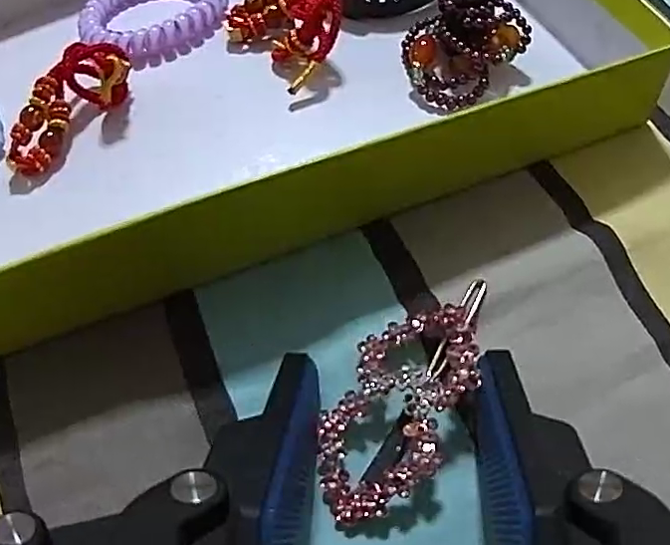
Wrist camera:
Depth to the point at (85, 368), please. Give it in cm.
Around 13.2 cm
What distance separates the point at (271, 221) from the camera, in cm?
Around 13.3 cm
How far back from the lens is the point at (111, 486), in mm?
Around 118 mm
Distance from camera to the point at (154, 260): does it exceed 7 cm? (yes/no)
Yes
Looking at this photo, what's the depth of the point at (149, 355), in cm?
Around 13.4 cm
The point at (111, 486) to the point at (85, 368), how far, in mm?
Around 29 mm
